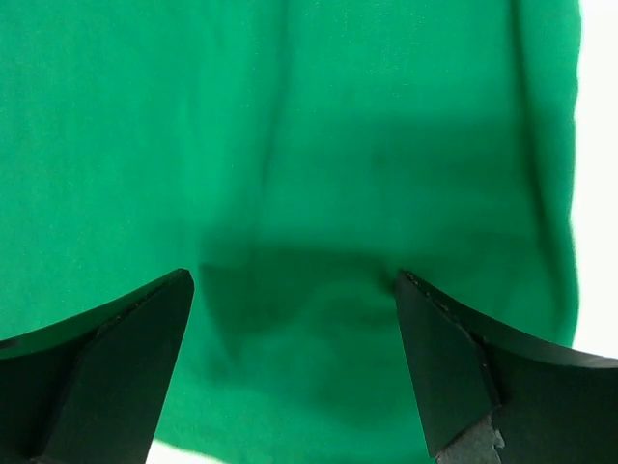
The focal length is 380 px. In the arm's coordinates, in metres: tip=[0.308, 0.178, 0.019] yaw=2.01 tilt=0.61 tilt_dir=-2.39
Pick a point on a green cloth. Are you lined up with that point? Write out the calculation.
Green cloth: pixel (293, 150)
Spot straight below the gripper: (294, 278)
Offset right in the picture ≈ -0.001 m
Offset up in the picture ≈ 0.050 m
Picture right, in the arm's axes = (cos(yaw), sin(yaw)) = (cos(2.01), sin(2.01)) = (-0.425, 0.905)
Picture up, in the arm's axes = (-sin(yaw), cos(yaw)) = (-0.905, -0.425)
Move = offset right × picture right + offset up × picture up = -0.001 × (-0.425, 0.905) + 0.050 × (-0.905, -0.425) = (-0.045, -0.022) m
Target = tip + move = (0.308, 0.178) + (-0.045, -0.022) = (0.263, 0.156) m
Distance to move = √((-0.045)² + (-0.022)²) = 0.050 m
Lined up (within 0.02 m)? 0.050 ≥ 0.02, so no
